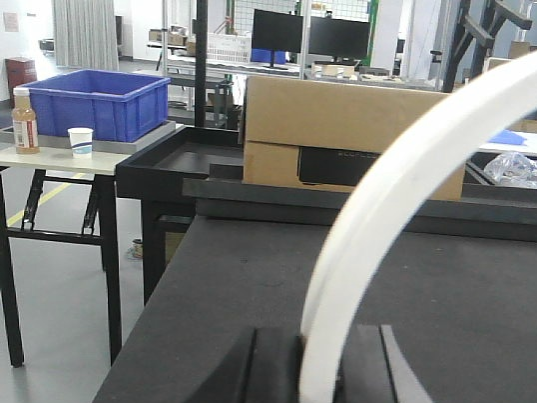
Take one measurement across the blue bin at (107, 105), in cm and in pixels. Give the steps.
Actual size ≈ 44.7 cm
Edges: (31, 99), (167, 111)
Size in pixels = √((167 − 31)² + (111 − 99)²) = 137 px
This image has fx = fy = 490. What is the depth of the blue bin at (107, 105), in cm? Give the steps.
Distance = focal length × actual size ÷ size in pixels = 490 × 44.7 ÷ 137 = 159.9 cm
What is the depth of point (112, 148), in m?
1.504
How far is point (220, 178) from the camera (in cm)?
116.4
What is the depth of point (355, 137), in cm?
98.1
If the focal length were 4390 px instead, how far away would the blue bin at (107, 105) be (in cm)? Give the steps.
Distance = focal length × actual size ÷ size in pixels = 4390 × 44.7 ÷ 137 = 1432.4 cm
